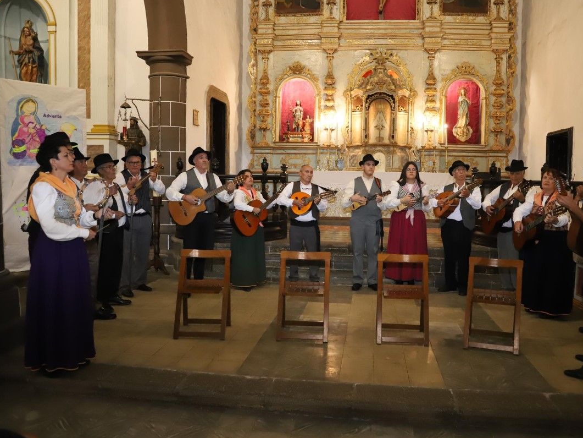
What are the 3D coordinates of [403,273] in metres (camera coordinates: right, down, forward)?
(1.53, 0.74, 6.57)

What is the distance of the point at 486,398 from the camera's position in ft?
11.3

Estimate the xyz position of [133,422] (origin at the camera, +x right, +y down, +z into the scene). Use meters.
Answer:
(-1.09, 1.41, 3.43)

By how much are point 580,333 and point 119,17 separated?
9203mm

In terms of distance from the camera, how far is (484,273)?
23.1 ft

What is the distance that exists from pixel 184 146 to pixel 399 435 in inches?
271

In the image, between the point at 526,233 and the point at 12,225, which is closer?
the point at 526,233

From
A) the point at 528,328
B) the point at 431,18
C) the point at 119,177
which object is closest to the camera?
the point at 528,328

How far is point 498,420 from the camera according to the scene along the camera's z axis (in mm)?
3315

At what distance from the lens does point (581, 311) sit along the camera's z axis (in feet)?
19.1

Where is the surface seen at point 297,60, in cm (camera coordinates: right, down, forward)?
(17, -424, 1298)

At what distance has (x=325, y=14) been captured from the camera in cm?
1275

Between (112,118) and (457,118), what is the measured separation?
8409mm

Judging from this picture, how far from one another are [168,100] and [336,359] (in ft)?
19.9

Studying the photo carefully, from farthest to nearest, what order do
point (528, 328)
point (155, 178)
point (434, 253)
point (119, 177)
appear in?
point (119, 177), point (434, 253), point (155, 178), point (528, 328)

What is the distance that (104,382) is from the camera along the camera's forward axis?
3.82 meters

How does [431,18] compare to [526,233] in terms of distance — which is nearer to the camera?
[526,233]

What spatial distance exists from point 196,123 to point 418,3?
6.99 metres

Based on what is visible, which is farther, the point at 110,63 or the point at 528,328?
the point at 110,63

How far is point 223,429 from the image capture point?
3.31 metres

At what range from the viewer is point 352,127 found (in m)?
12.7

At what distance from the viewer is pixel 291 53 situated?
13080 mm

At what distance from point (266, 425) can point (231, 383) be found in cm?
51
